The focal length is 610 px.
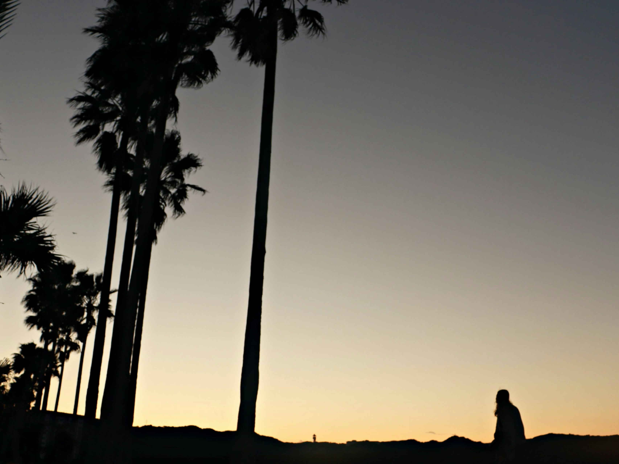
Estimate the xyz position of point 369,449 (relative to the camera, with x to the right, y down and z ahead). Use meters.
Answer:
(1.87, 6.76, 18.93)

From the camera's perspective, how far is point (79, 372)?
142ft

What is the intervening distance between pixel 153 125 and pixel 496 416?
51.0ft

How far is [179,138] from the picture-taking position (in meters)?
23.0

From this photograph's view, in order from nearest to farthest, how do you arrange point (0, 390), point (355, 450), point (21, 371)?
point (355, 450) < point (0, 390) < point (21, 371)

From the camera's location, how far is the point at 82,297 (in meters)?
41.1

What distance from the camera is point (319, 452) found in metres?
19.1

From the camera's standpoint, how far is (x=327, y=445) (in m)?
20.6

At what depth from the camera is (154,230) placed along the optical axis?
23403 millimetres

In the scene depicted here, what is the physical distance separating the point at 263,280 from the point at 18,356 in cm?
4301

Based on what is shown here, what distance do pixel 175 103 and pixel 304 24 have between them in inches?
255

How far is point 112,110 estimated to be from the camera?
71.6 feet

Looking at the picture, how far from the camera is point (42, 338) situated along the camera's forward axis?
44470 mm

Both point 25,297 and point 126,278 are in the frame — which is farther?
point 25,297

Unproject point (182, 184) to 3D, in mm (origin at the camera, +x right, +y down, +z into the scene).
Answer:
(-4894, -1813, 23375)

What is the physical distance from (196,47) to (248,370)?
1069cm

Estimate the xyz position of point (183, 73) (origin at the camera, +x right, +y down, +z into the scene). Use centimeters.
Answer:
(-391, -491, 1883)

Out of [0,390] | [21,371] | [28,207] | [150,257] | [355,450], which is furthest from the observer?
[21,371]

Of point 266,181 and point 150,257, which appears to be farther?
point 150,257

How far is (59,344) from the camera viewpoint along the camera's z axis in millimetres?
45722

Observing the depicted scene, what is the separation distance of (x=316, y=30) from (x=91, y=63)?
8226mm

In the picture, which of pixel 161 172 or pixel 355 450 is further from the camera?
pixel 161 172

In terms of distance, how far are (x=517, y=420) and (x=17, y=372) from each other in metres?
48.3
